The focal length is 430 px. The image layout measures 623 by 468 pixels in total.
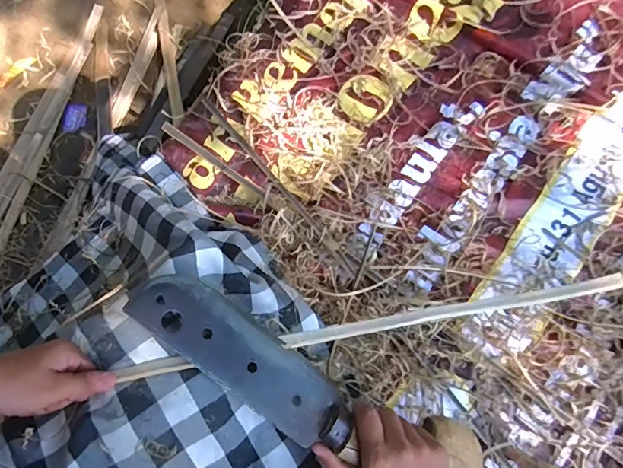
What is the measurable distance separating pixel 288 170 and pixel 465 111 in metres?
0.295

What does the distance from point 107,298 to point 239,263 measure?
0.154 metres

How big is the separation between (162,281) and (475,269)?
459 millimetres

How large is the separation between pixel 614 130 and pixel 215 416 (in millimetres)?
718

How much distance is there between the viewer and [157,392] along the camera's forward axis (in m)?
0.383

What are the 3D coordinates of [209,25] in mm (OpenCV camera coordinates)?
(-299, -590, 1224)

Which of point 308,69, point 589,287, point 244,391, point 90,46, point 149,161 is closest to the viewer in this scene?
point 244,391

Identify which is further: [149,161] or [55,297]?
[149,161]

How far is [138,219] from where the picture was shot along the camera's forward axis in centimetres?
52.6

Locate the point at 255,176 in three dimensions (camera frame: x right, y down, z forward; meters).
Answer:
(-0.090, -0.087, 0.654)

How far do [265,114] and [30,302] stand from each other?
1.480 feet

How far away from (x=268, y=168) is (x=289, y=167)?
36mm

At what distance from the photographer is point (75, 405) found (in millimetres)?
380

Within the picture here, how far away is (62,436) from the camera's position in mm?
358

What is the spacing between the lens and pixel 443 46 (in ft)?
2.505

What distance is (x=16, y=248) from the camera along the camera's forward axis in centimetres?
96.3

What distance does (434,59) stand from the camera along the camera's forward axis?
2.485 feet

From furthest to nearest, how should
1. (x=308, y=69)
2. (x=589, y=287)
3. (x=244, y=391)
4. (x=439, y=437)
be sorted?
(x=308, y=69), (x=589, y=287), (x=439, y=437), (x=244, y=391)

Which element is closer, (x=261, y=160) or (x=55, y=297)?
(x=55, y=297)

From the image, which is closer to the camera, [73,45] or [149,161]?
[149,161]

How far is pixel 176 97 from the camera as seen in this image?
105.3cm

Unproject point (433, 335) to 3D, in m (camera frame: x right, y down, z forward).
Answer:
(0.157, 0.137, 0.610)

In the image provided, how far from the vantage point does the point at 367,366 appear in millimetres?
592
